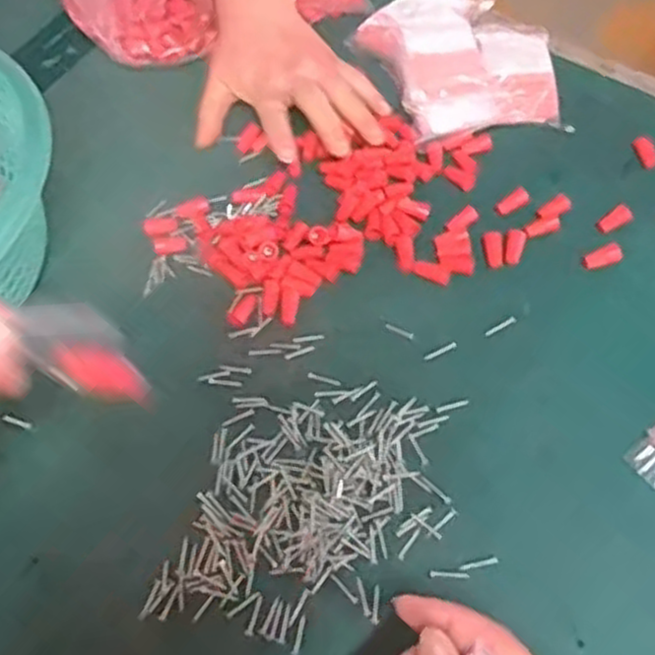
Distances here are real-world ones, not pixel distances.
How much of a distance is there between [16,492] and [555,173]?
0.404m

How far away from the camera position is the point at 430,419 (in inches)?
17.66

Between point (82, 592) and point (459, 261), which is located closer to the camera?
point (82, 592)

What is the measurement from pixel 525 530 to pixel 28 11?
0.684 metres

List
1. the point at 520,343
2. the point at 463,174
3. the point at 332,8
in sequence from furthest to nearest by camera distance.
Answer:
1. the point at 332,8
2. the point at 463,174
3. the point at 520,343

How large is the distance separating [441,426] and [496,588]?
90mm

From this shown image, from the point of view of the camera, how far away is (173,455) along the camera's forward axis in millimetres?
456

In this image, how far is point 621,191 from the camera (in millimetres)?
529

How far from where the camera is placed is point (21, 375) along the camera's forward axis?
1.005ft

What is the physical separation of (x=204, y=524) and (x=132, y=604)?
2.10 inches

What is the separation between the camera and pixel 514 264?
50.1 centimetres

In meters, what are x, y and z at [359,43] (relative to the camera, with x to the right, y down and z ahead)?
(0.027, -0.234, 0.627)

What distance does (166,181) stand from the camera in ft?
2.102

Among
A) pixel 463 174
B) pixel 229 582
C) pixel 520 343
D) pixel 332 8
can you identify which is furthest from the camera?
pixel 332 8

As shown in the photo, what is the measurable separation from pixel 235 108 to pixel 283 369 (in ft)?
0.806

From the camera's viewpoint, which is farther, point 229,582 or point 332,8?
point 332,8

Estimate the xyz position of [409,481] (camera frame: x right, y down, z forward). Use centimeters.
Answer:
(4.6, 8.4, 43.1)

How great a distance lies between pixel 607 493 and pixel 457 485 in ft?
0.263

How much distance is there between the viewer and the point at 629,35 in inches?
83.20

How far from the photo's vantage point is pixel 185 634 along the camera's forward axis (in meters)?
0.406

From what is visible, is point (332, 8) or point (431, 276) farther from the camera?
point (332, 8)

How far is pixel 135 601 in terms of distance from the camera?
0.419m

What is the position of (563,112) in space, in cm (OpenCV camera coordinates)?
(17.8, -16.2, 57.2)
